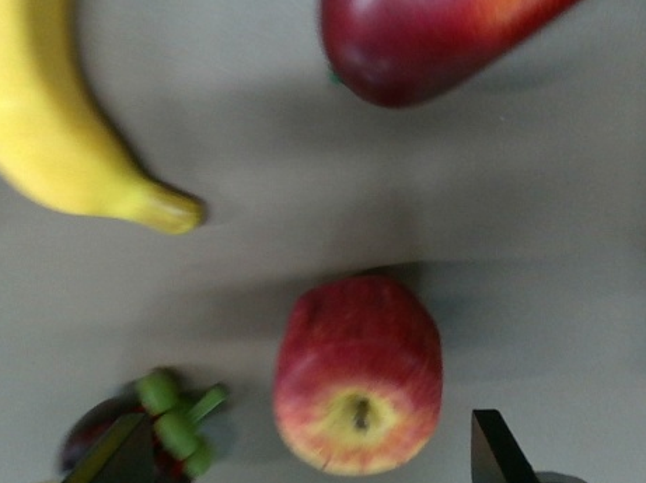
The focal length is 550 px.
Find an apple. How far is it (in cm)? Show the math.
Pixel: (359, 363)
Edges: (358, 276), (358, 475)
Apparent span = 475 - 276 = 199 px
Physical span ≈ 7.5 cm
Depth = focal length × physical span / apparent span = 550 × 7.5 / 199 = 20.7 cm
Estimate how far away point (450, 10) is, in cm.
14.4
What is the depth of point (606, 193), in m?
0.222
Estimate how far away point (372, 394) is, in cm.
19.3
